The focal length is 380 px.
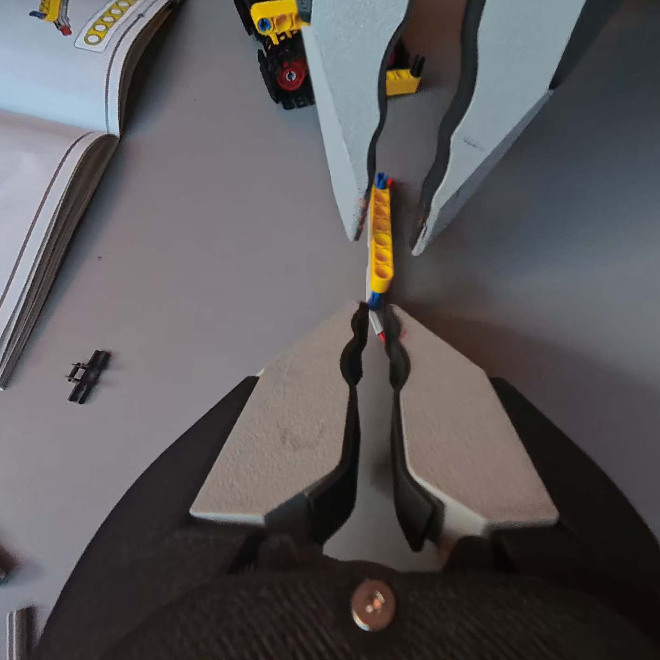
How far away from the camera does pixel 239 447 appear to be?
0.079 m

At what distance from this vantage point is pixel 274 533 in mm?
64

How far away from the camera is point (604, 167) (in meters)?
0.184

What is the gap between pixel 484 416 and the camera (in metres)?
0.079

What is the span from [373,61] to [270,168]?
9.7 centimetres

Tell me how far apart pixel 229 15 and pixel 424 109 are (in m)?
0.121

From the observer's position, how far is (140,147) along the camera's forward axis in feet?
0.642

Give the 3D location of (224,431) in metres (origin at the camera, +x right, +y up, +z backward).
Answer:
(-0.021, -0.022, -0.083)

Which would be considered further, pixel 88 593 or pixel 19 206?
pixel 19 206

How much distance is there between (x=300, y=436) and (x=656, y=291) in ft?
0.605

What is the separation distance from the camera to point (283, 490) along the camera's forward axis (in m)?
0.069

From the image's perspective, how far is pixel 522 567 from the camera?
0.053 m

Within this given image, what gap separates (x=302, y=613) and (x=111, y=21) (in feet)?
0.842

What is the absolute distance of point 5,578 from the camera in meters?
0.138

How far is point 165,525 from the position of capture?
6.6 centimetres

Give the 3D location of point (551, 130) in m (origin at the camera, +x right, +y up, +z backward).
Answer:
(0.121, 0.107, -0.193)

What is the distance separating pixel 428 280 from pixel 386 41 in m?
0.092

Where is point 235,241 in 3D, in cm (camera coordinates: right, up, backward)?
(-4.0, 3.9, -17.7)

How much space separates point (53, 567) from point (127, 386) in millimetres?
63
